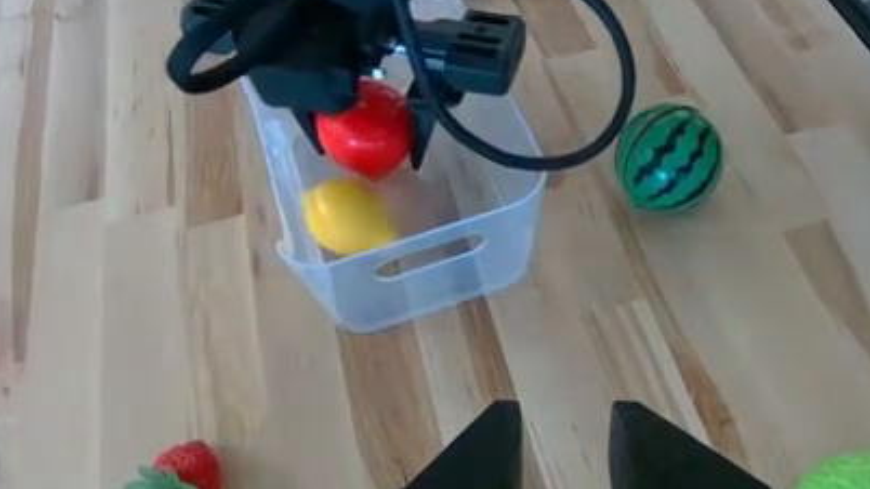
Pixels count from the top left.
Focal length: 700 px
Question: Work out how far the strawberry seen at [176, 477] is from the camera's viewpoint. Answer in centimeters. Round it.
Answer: I'd say 33 cm.

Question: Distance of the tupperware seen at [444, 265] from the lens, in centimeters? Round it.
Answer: Around 36 cm.

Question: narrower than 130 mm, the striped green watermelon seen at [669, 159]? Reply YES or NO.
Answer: YES

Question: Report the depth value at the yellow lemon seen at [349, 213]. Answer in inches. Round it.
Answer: 15 in or so.

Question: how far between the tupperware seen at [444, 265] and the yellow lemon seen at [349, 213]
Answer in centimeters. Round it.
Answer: Roughly 6 cm in a straight line.

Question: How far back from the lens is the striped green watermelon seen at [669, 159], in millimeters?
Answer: I'd say 396 mm.

